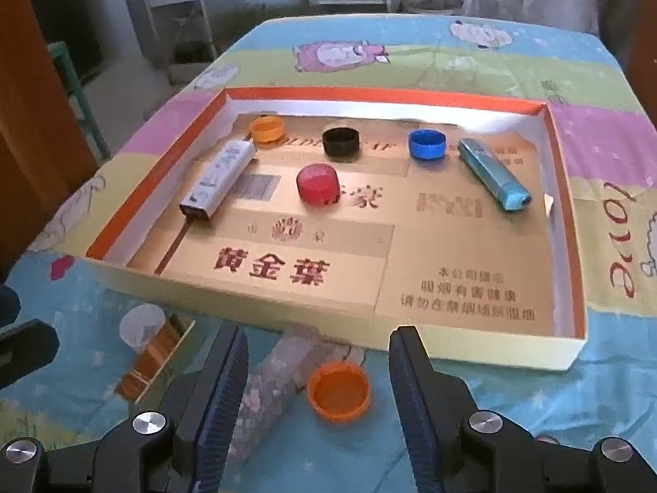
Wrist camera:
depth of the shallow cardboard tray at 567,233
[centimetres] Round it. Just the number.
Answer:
24
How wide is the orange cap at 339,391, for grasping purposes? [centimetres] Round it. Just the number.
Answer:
3
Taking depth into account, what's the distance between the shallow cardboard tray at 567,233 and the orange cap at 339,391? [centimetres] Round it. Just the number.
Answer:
16
